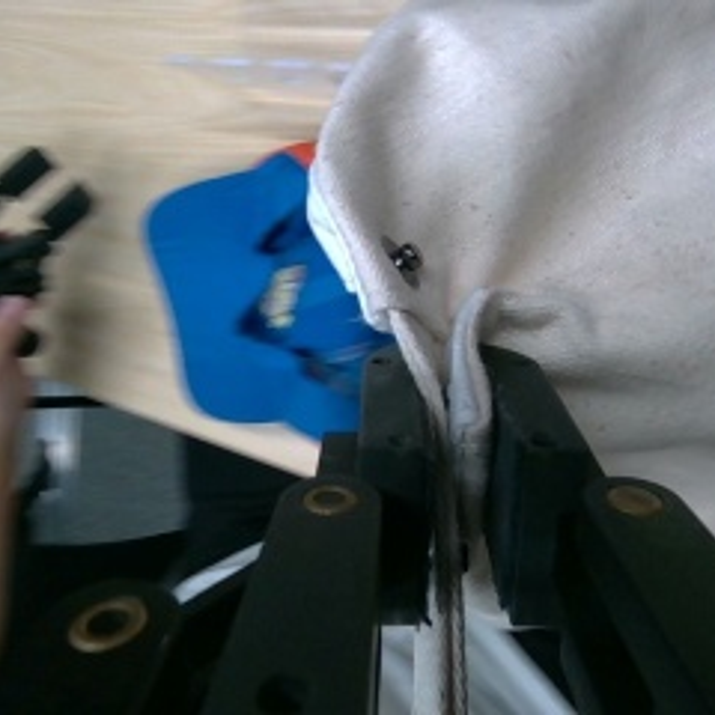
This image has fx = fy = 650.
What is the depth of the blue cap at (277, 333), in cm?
38.9
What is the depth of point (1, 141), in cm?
53.9
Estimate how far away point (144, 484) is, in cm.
143.9
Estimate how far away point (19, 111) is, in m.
0.524
